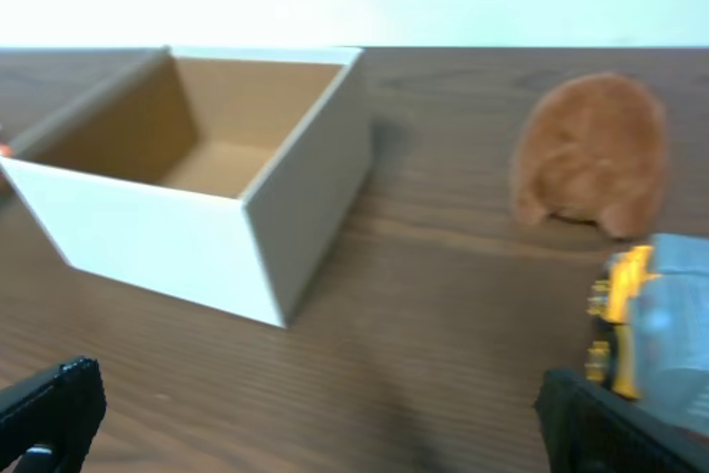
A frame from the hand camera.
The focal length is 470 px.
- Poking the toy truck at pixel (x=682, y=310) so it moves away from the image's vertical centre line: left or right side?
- left
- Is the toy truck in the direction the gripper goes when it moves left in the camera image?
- no
